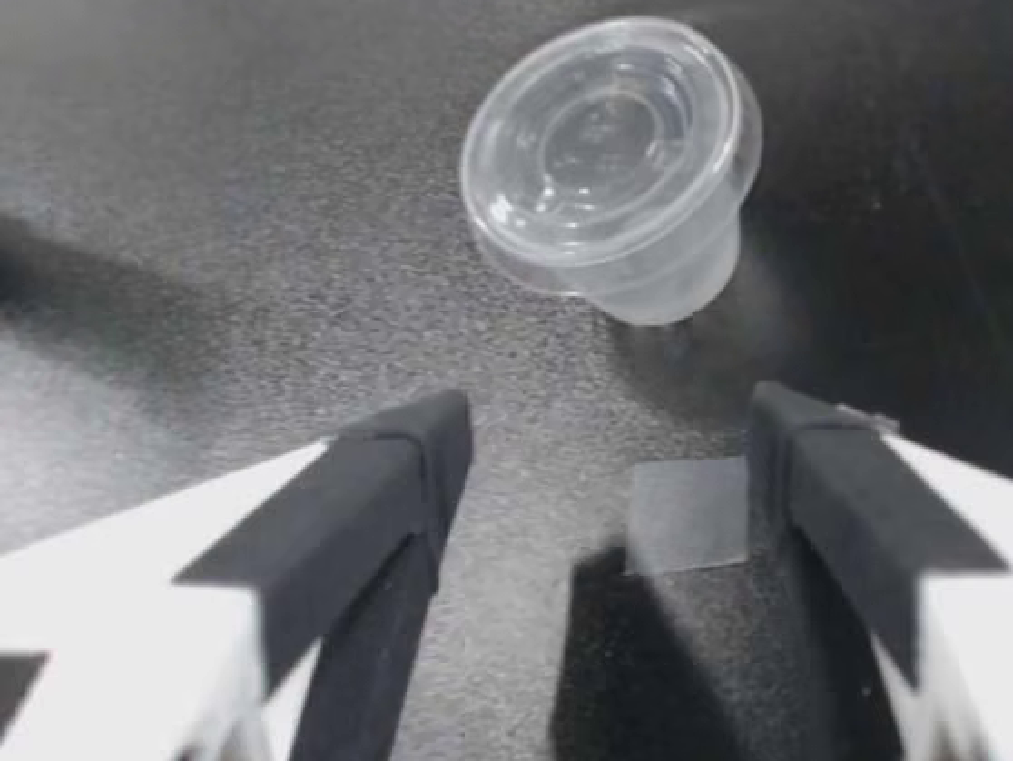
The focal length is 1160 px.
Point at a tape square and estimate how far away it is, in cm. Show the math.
Location: (688, 513)
Edges: (626, 520), (748, 512)
Size in the image = sqrt((748 - 626)^2 + (520 - 512)^2) = 122 px
True size ≈ 1.9 cm
Distance from the camera = focal length * true size / size in the image = 1160 * 1.9 / 122 = 18.1 cm
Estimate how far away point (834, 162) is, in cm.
19.2
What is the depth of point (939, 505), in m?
0.083
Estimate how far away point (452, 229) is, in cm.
21.5
